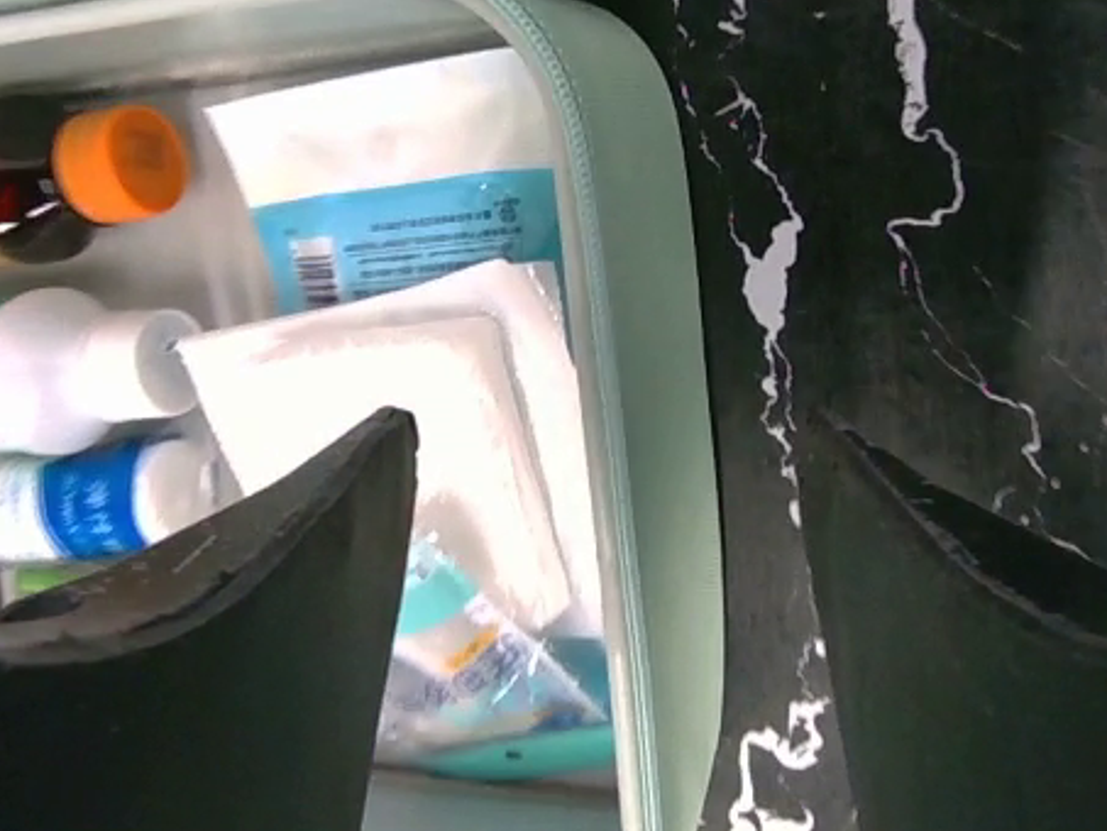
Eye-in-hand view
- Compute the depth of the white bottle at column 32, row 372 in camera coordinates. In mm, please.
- Around 250 millimeters
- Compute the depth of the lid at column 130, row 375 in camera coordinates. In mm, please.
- Around 250 millimeters
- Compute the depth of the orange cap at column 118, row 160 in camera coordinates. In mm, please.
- Around 233 millimeters
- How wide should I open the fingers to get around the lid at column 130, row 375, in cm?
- Around 3.0 centimeters
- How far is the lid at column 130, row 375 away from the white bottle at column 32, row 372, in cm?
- Around 2.6 centimeters
